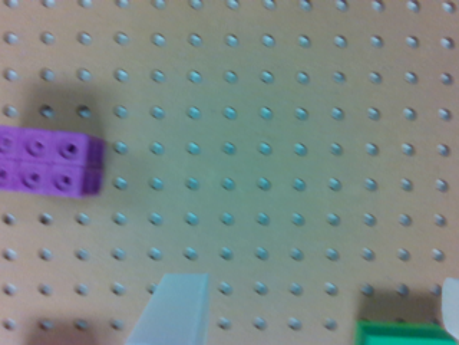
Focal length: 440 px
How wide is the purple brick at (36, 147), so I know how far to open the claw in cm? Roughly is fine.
2cm
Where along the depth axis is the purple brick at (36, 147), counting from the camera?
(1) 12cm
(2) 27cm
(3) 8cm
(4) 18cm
(2)
